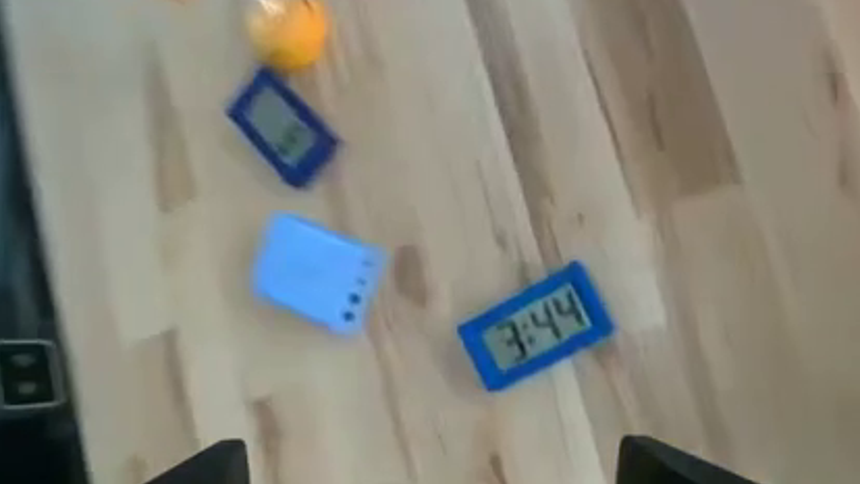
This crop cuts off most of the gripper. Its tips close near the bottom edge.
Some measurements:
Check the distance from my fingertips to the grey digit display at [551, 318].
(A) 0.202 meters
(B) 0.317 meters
A
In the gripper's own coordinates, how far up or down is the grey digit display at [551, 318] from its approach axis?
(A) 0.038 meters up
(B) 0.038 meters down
B
